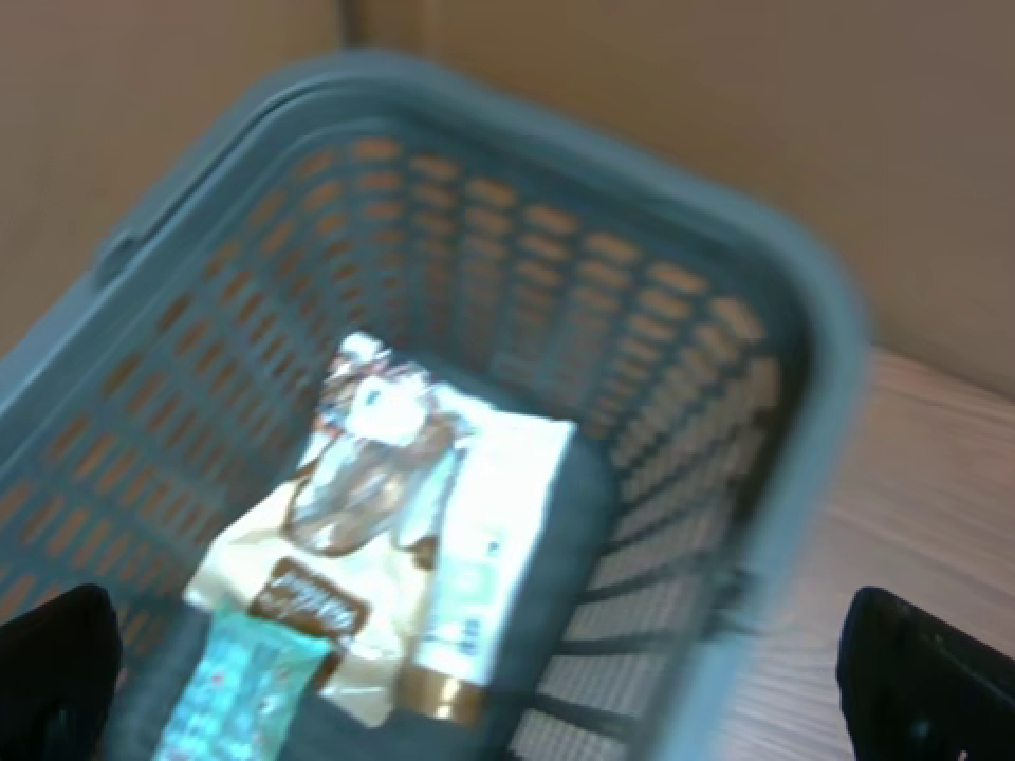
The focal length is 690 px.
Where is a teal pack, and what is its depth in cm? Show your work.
Position in the image: (261, 662)
Endpoints: (191, 678), (290, 721)
Size in the image = √((290 − 191)² + (721 − 678)²) = 108 px
Physical size ≈ 6.8 cm
Depth = focal length × physical size / size in the image = 690 × 6.8 / 108 = 43.4 cm
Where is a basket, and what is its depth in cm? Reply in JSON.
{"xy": [388, 203], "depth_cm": 41.0}
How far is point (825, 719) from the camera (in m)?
0.475
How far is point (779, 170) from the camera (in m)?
0.525
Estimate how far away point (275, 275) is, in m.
0.397
